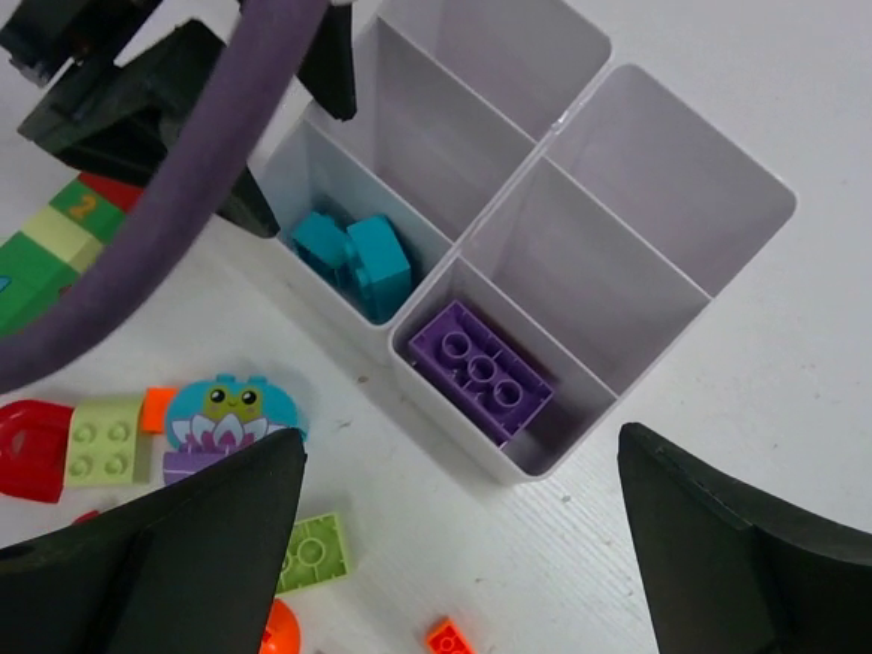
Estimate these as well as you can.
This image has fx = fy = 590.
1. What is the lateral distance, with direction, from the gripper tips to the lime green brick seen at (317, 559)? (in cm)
Left 7.4 cm
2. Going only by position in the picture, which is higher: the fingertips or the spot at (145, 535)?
The fingertips
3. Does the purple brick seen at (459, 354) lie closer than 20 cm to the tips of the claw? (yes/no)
Yes
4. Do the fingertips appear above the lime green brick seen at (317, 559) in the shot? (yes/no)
Yes
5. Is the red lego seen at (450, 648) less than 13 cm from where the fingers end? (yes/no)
No
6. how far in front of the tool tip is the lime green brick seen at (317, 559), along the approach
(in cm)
2.9 cm
